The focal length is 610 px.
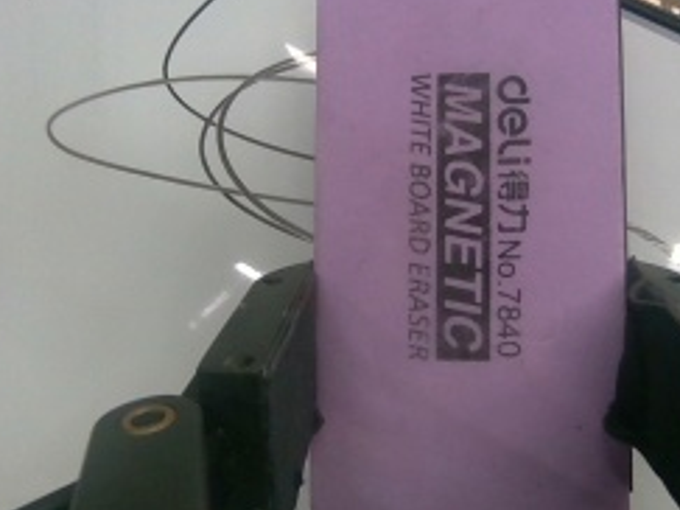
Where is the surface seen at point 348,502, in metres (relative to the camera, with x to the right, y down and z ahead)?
(0.002, 0.041, 0.099)

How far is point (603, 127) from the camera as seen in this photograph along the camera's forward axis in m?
0.086

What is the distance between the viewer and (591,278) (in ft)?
0.287

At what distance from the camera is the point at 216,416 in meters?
0.070

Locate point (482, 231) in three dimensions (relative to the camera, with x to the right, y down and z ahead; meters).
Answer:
(0.022, -0.004, 0.090)

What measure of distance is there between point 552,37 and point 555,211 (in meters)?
0.026

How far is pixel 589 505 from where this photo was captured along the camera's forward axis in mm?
90

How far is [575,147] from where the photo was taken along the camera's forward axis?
0.087 metres

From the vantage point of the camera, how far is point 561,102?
0.286 ft

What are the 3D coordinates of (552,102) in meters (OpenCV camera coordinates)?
(0.031, -0.023, 0.087)

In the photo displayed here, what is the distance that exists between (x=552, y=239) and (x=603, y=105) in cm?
2.1

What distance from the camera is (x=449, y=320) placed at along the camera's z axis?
0.301ft

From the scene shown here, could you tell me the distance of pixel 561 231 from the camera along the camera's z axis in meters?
0.088

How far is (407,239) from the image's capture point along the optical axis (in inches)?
3.64
